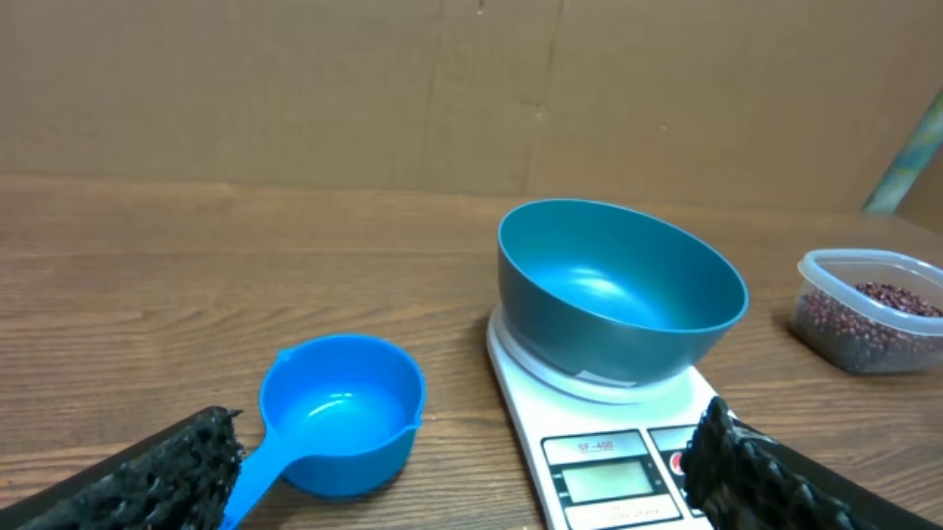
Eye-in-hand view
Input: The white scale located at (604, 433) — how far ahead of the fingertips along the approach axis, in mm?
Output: 147 mm
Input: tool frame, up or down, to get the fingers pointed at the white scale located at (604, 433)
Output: Down
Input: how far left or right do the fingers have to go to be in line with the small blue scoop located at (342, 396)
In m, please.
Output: Left by 0.082 m
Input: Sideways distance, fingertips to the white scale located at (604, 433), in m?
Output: Right by 0.081 m
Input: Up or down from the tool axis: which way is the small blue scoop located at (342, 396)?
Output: Down
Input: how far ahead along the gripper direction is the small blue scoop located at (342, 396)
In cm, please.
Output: 16.4 cm
